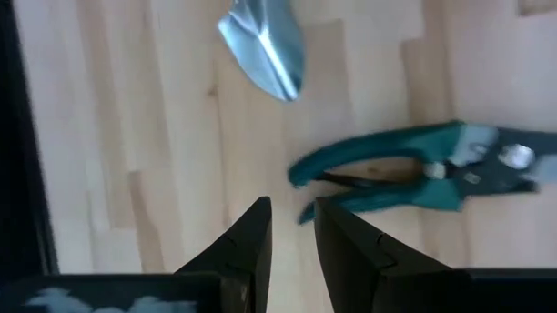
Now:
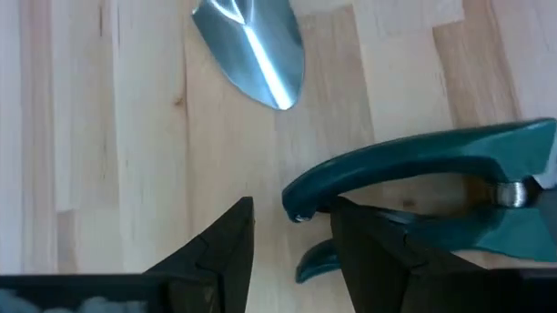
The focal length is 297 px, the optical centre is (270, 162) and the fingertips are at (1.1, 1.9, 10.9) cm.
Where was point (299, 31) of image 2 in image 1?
[302, 40]
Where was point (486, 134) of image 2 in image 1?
[418, 133]
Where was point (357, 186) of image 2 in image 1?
[336, 161]
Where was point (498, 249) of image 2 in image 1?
[424, 204]
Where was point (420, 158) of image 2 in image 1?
[377, 149]
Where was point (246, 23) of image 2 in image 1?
[261, 34]
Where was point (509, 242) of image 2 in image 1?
[432, 200]
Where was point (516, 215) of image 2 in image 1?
[438, 183]
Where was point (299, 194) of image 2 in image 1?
[298, 171]
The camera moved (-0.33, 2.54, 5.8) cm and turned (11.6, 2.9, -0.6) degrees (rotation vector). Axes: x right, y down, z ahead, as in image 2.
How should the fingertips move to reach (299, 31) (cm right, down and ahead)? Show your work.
Match in image 1: (302, 40)
Lens distortion: small
Corrected for the turn = (302, 40) rotated by (-11.6, -2.9, 0.6) degrees = (286, 106)
Disparity in y = 106 - 31 = 75 px
Pixels from centre = 106 - 162 = -56 px
Depth = (focal length * move down - pixels from centre * move ahead) / disparity = (297 * 2.54 - (-56) * 5.8) / 75 = (754.38 - (-324.8)) / 75 = 1079.18 / 75 = 14.4 cm
Right of the camera = (x - centre x) * depth / focal length = (299 - 270) * 14.4 / 297 = 1.4 cm
Down from the camera = (y - centre y) * depth / focal length = (31 - 162) * 14.4 / 297 = -6.4 cm
From the fingertips = (right, down, depth) - fingertips = (1.4, -6.4, 14.4) - (1.1, 1.9, 10.9) = (0.3, -8.3, 3.5) cm
If I closed now, would that point be between the fingertips? no
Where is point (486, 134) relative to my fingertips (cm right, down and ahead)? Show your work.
Match in image 1: (418, 133)
Lens distortion: small
Corrected for the turn = (418, 133) rotated by (-11.6, -2.9, 0.6) degrees = (400, 195)
Disparity in x = 400 - 486 = -86 px
Pixels from centre = 400 - 270 = 130 px
Depth = (focal length * move right - pixels from centre * move ahead) / disparity = (297 * (-0.33) - 130 * 5.8) / (-86) = (-98.01 - 754) / (-86) = -852.01 / (-86) = 9.9 cm
Right of the camera = (x - centre x) * depth / focal length = (486 - 270) * 9.9 / 297 = 7.2 cm
Down from the camera = (y - centre y) * depth / focal length = (134 - 162) * 9.9 / 297 = -0.9 cm
From the fingertips = (right, down, depth) - fingertips = (7.2, -0.9, 9.9) - (1.1, 1.9, 10.9) = (6.1, -2.8, -1.0) cm
If I closed now, would that point be between the fingertips? no
